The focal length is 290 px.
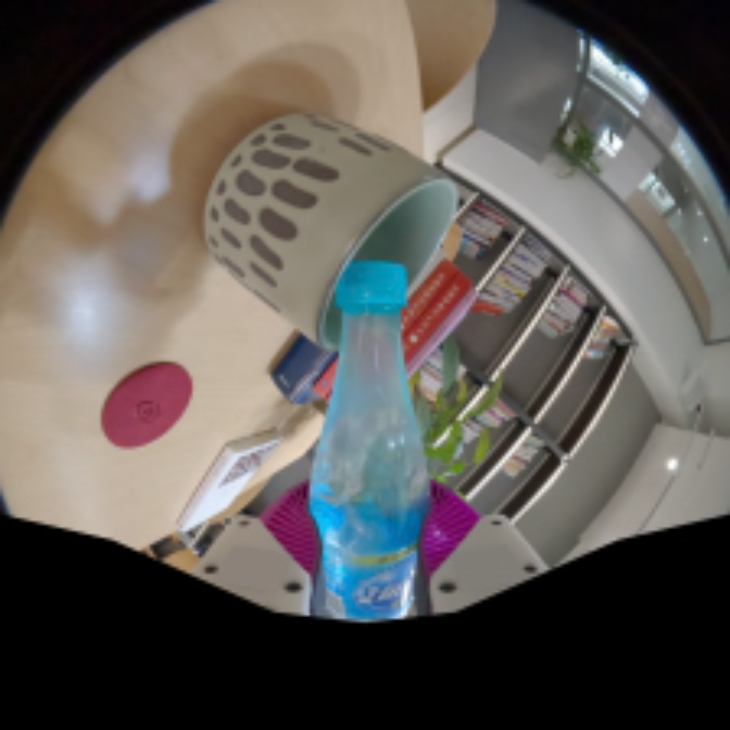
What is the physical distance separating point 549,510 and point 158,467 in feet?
8.488

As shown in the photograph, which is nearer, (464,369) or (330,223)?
(330,223)

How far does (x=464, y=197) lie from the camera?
1.903 metres

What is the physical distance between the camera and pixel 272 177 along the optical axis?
0.078 meters

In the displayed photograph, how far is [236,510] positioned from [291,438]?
0.429 m

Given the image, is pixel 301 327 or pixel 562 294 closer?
pixel 301 327

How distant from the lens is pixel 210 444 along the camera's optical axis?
0.988ft

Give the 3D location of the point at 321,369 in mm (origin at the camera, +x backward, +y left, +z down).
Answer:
(-300, 48, 6)

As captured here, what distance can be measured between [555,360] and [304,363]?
2.111m

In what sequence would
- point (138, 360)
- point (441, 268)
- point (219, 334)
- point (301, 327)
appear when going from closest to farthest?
point (301, 327), point (138, 360), point (219, 334), point (441, 268)

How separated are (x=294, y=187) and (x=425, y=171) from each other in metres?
0.044

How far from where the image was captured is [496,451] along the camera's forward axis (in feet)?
5.918

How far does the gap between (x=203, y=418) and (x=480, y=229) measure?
2.082 m

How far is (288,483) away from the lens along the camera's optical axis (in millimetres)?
2144

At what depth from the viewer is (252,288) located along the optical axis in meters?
0.110

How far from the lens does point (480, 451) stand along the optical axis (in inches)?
24.13

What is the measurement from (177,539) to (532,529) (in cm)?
272.2

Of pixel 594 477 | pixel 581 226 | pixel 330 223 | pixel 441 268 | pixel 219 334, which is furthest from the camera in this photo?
pixel 594 477

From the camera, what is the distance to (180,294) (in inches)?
5.38

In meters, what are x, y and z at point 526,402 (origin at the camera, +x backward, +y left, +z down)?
(-1.832, -1.168, 0.280)

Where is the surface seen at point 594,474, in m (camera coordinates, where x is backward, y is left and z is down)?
(-1.686, -1.976, 0.952)

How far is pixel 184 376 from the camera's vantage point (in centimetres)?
18.2

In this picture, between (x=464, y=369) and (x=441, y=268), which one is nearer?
(x=441, y=268)
